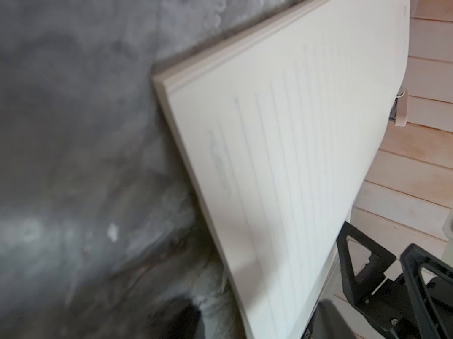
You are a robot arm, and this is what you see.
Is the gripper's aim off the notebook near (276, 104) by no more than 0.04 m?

no

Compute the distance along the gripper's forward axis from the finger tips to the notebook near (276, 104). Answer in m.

approximately 0.03 m

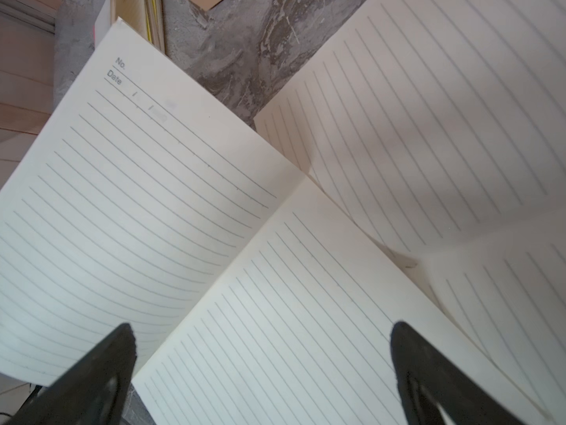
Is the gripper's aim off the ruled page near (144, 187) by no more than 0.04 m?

no

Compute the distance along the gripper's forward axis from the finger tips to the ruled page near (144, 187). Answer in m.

approximately 0.08 m

